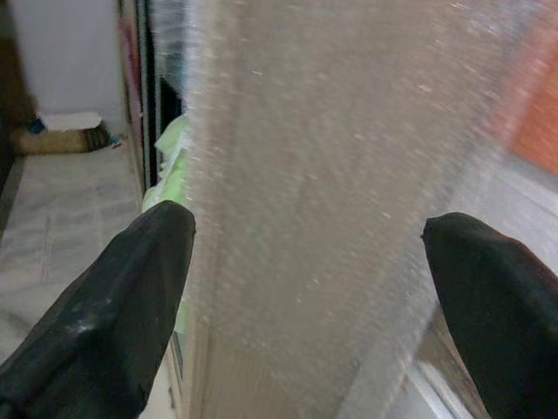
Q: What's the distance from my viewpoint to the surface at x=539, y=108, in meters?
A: Around 0.344 m.
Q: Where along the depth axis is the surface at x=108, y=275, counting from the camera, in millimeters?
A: 63 mm or so.
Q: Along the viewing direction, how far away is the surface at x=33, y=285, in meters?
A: It's about 0.910 m away.
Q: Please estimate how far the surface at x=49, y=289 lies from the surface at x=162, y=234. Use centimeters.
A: I get 103.1 cm.
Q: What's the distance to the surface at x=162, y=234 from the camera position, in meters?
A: Roughly 0.077 m from the viewpoint.
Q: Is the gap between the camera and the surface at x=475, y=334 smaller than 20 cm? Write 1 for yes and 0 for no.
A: 1
